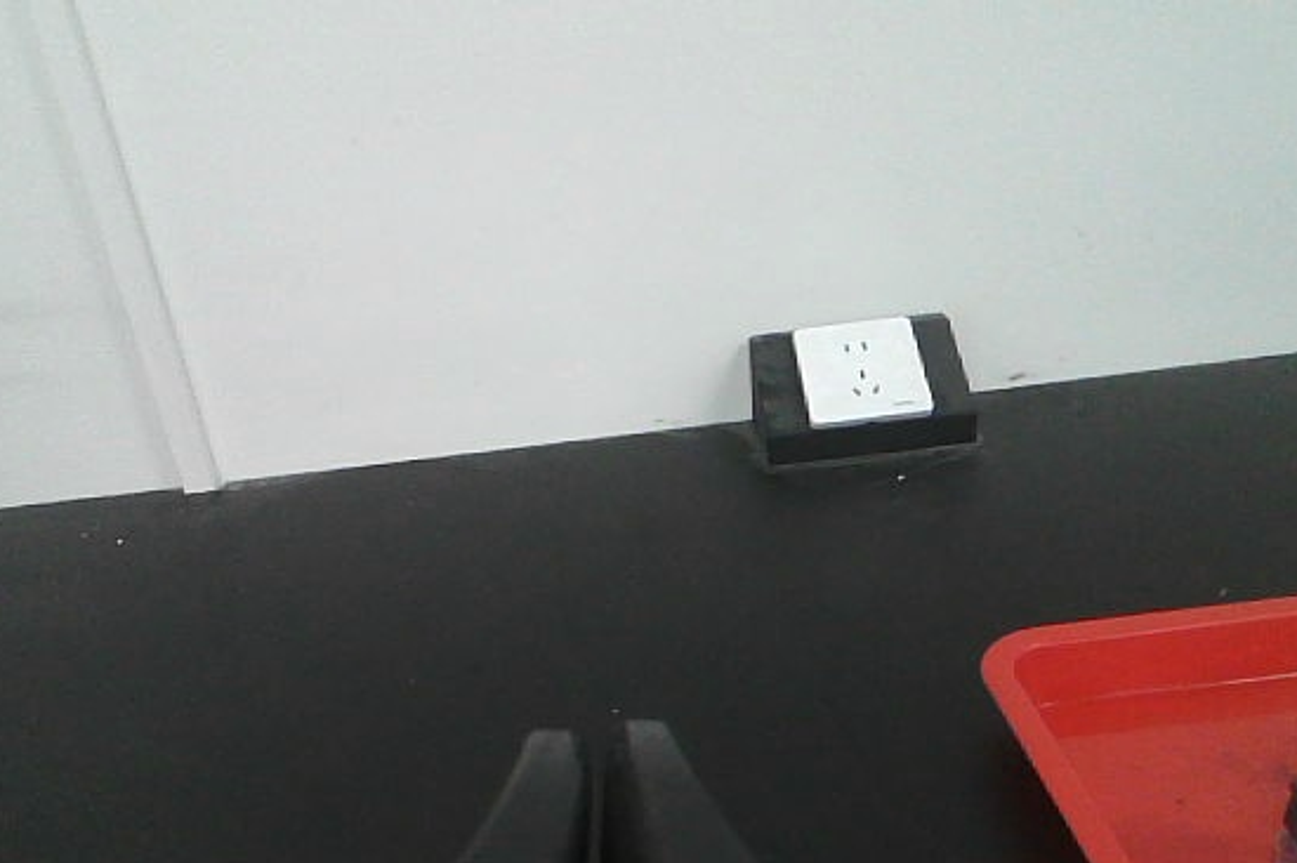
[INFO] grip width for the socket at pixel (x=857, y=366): 8.5 cm
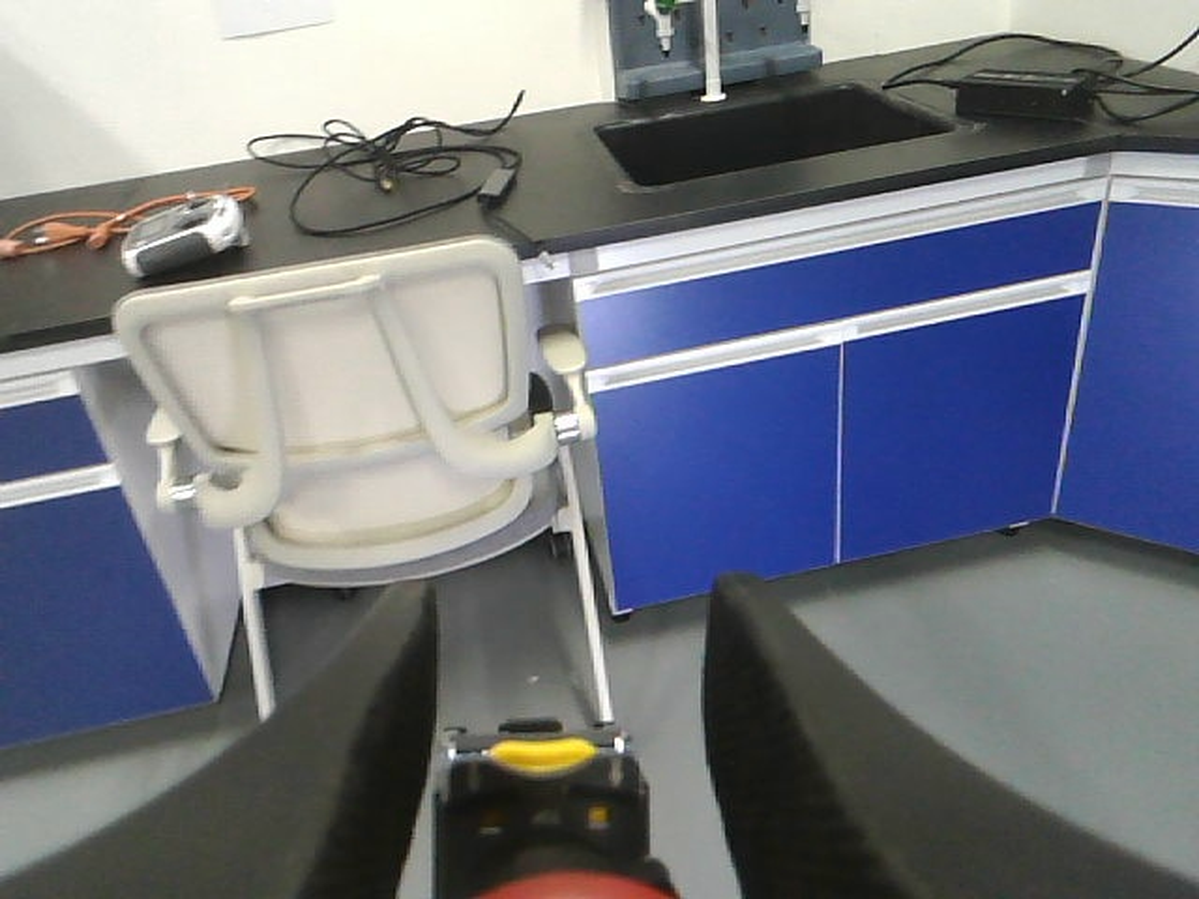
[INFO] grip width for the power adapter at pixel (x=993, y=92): 6.6 cm
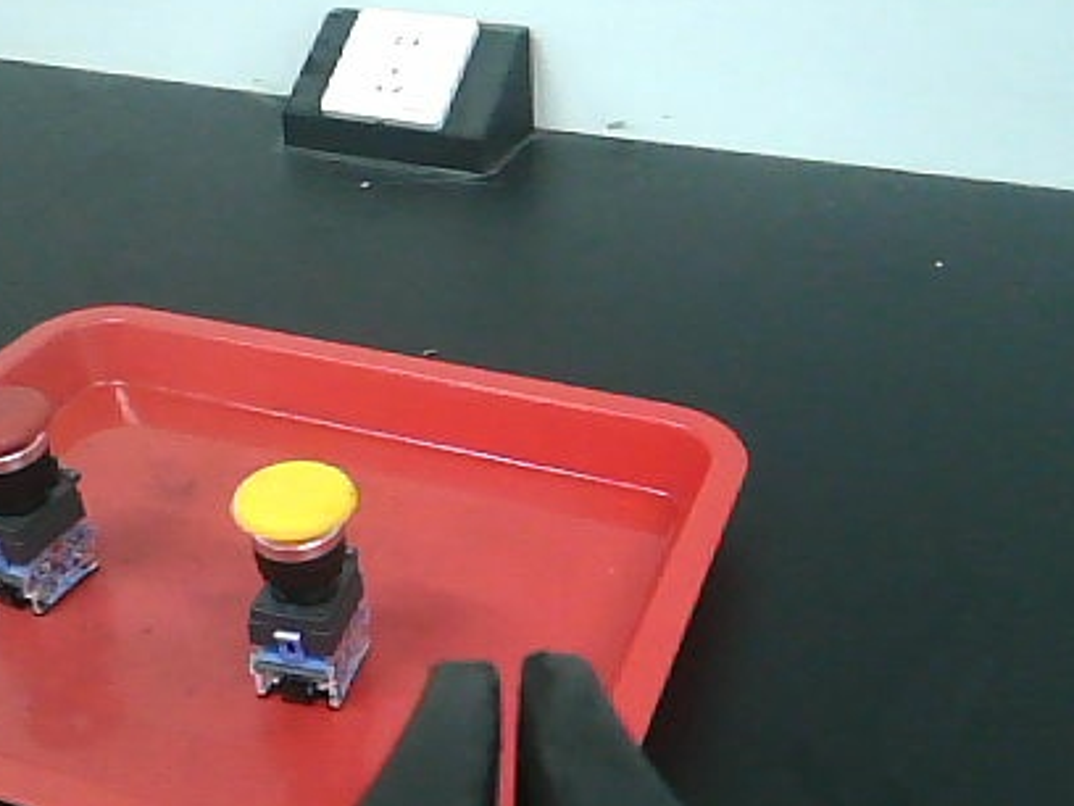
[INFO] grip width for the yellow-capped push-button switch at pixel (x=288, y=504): 3.9 cm
